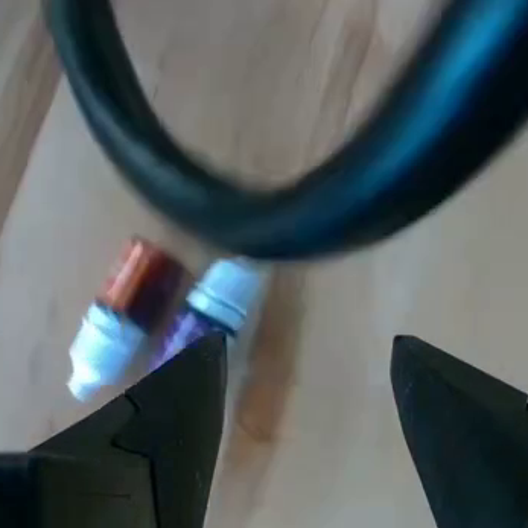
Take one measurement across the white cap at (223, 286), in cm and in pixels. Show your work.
Real size ≈ 1.6 cm
Endpoints: (204, 276), (252, 303)
Size in pixels = √((252 − 204)² + (303 − 276)²) = 55 px
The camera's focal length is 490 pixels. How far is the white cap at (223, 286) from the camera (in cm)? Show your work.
Depth = focal length × real size / size in pixels = 490 × 1.6 / 55 = 14.3 cm
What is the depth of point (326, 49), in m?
0.172
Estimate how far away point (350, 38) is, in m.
0.173
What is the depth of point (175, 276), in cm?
14.9
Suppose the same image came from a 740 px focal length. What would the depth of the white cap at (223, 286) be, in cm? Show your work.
Depth = focal length × real size / size in pixels = 740 × 1.6 / 55 = 21.5 cm
